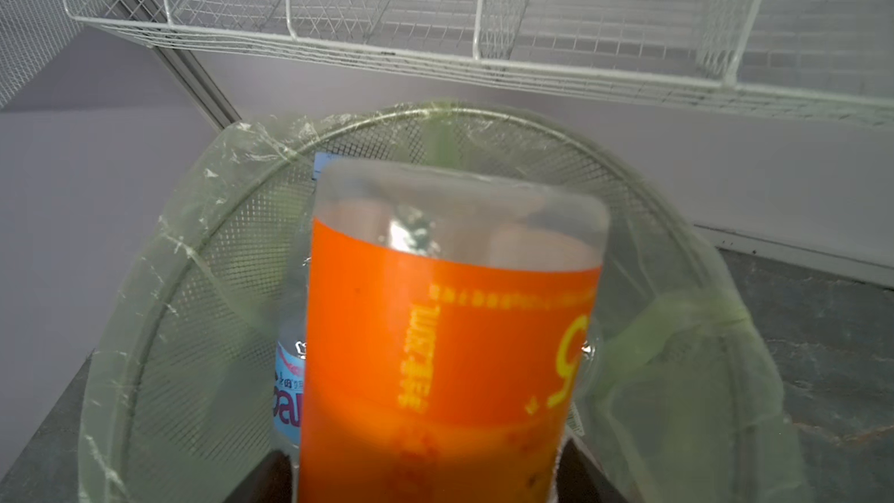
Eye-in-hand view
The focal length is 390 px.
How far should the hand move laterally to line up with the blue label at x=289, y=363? left: 0.075 meters
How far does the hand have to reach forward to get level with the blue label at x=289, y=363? about 0.112 meters
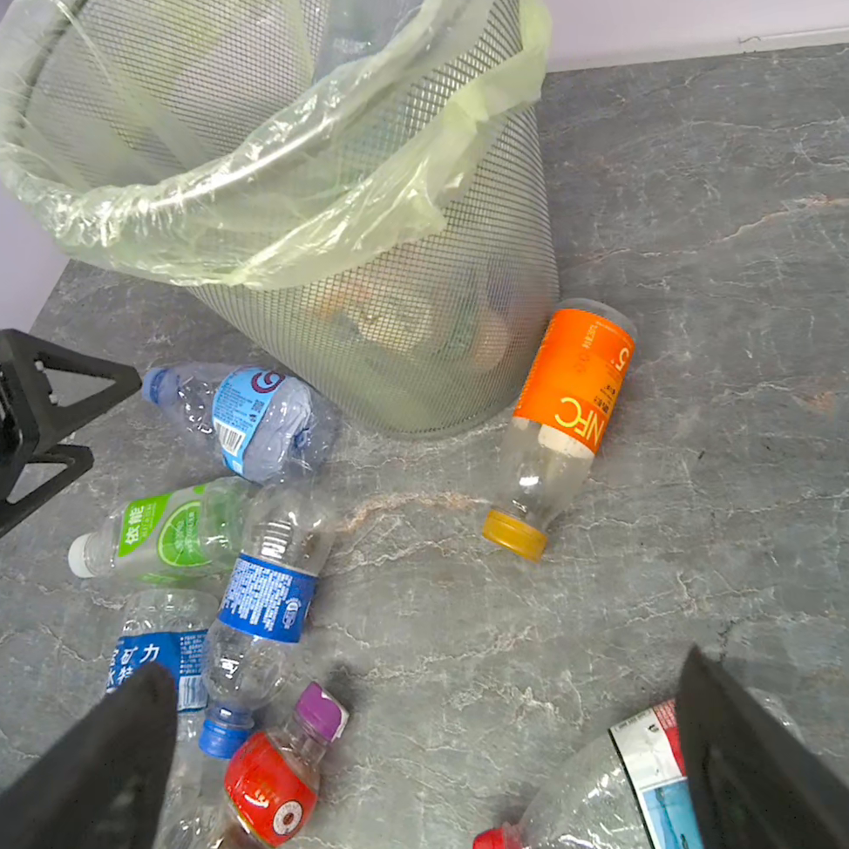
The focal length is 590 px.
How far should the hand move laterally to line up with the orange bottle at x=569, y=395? right: 0.094 meters
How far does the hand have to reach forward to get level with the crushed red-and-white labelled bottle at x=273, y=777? about 0.139 meters
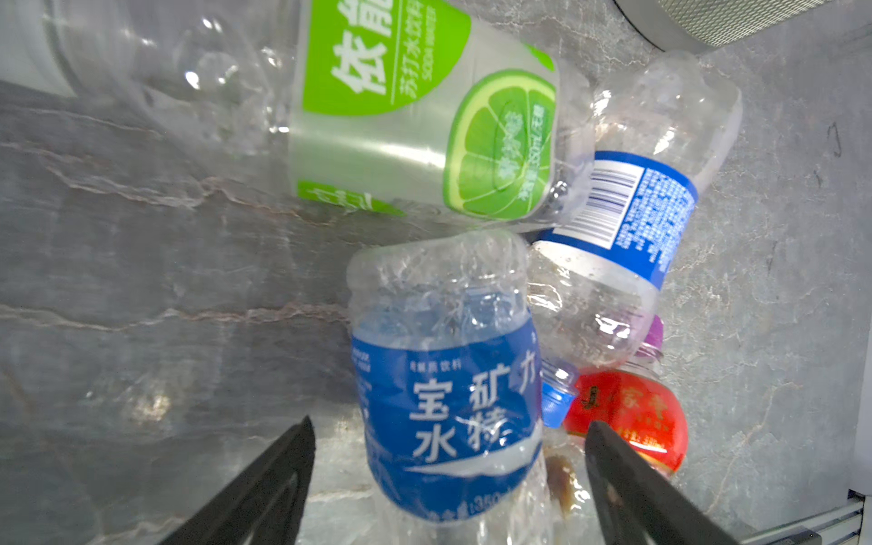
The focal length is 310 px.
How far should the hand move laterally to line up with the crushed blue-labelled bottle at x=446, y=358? right: 0.002 meters
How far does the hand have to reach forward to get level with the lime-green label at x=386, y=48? about 0.028 meters
